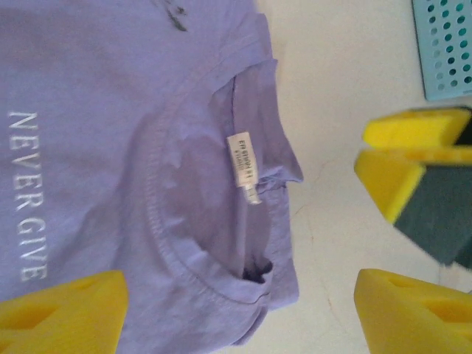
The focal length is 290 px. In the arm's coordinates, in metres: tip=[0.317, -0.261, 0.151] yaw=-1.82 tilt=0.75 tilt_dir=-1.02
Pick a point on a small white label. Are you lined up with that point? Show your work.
Small white label: at (243, 156)
Spot straight below the gripper: (150, 241)
Error right in the image ≈ 0.063 m
Error up in the image ≈ 0.055 m
Image right, in the arm's axes = (cos(yaw), sin(yaw)) = (cos(-1.82), sin(-1.82)) = (-0.247, -0.969)
Image up, in the arm's axes = (-sin(yaw), cos(yaw)) = (0.969, -0.247)
Move = error right × image right + error up × image up = 0.063 × (-0.247, -0.969) + 0.055 × (0.969, -0.247) = (0.038, -0.075) m
New position = tip + move = (0.317, -0.261) + (0.038, -0.075) = (0.355, -0.336) m
Length of the move = √(0.038² + (-0.075)²) = 0.084 m
Lined up (within 0.02 m)? 0.084 ≥ 0.02, so no
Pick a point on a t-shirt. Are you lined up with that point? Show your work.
T-shirt: at (125, 94)
Spot straight below the gripper: (150, 241)
Error right in the image ≈ -0.015 m
Error up in the image ≈ 0.094 m
Image right, in the arm's axes = (cos(yaw), sin(yaw)) = (cos(-1.82), sin(-1.82)) = (-0.247, -0.969)
Image up, in the arm's axes = (-sin(yaw), cos(yaw)) = (0.969, -0.247)
Move = error right × image right + error up × image up = -0.015 × (-0.247, -0.969) + 0.094 × (0.969, -0.247) = (0.095, -0.009) m
New position = tip + move = (0.317, -0.261) + (0.095, -0.009) = (0.412, -0.270) m
Length of the move = √(0.095² + (-0.009)²) = 0.095 m
Lined up (within 0.02 m)? 0.095 ≥ 0.02, so no
